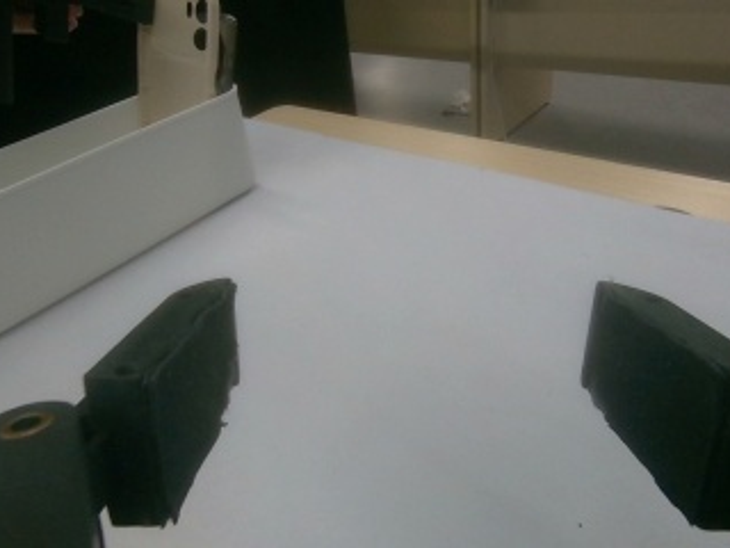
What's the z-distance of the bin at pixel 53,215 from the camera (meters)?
~0.349 metres
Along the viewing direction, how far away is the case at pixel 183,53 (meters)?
~0.420 metres
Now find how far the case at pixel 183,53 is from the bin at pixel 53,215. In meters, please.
~0.175 metres
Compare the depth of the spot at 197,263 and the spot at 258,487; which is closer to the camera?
the spot at 258,487
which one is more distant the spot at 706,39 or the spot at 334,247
the spot at 706,39
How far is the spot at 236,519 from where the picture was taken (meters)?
~0.226 metres
